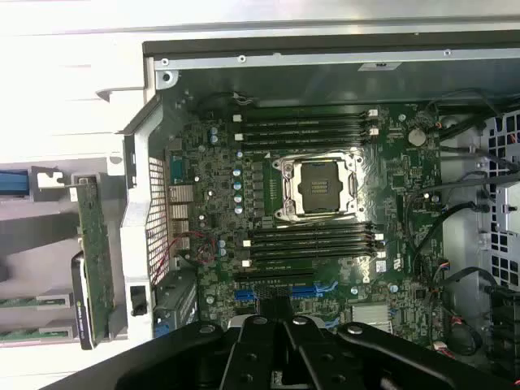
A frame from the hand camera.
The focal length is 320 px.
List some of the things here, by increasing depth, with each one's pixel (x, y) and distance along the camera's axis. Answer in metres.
1. blue plastic part: [162, 328], 0.241 m
2. green circuit board: [94, 243], 0.313 m
3. blue plastic part: [176, 163], 0.348 m
4. blue plastic part: [332, 287], 0.355 m
5. green circuit board: [227, 185], 0.357 m
6. green circuit board: [27, 301], 0.361 m
7. green circuit board: [21, 335], 0.361 m

